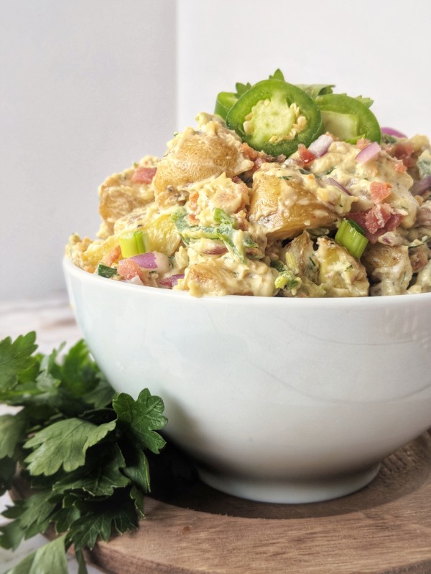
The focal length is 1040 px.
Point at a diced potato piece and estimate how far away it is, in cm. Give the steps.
Location: (197, 163)
Edges: (154, 187), (238, 138)
Apparent size = sqrt((238 - 154)**2 + (187 - 138)**2) = 97 px
True size ~ 3.2 cm
Depth = focal length * true size / apparent size = 1040 * 3.2 / 97 = 34.3 cm
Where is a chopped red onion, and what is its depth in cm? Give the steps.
Location: (153, 261)
Edges: (129, 257), (169, 265)
Apparent size = sqrt((169 - 129)**2 + (265 - 257)**2) = 41 px
True size ~ 1.3 cm
Depth = focal length * true size / apparent size = 1040 * 1.3 / 41 = 33.0 cm
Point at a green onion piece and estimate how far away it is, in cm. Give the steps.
Location: (351, 237)
Edges: (343, 219), (360, 255)
Apparent size = sqrt((360 - 343)**2 + (255 - 219)**2) = 40 px
True size ~ 1.2 cm
Depth = focal length * true size / apparent size = 1040 * 1.2 / 40 = 31.2 cm
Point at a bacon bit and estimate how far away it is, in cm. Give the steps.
Location: (377, 220)
Edges: (350, 218), (401, 217)
Apparent size = sqrt((401 - 350)**2 + (218 - 217)**2) = 51 px
True size ~ 1.6 cm
Depth = focal length * true size / apparent size = 1040 * 1.6 / 51 = 32.6 cm
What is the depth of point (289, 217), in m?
0.315
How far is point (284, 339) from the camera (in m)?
0.304
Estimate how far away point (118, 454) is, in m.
0.335
